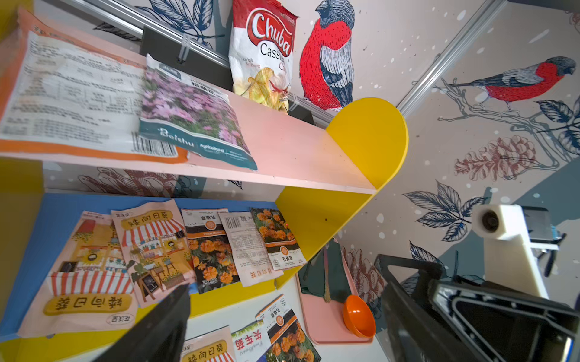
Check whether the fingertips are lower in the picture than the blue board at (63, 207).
yes

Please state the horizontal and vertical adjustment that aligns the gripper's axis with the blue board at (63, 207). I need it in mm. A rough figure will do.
left 366mm, down 106mm

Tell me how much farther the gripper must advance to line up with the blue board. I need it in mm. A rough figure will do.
214mm

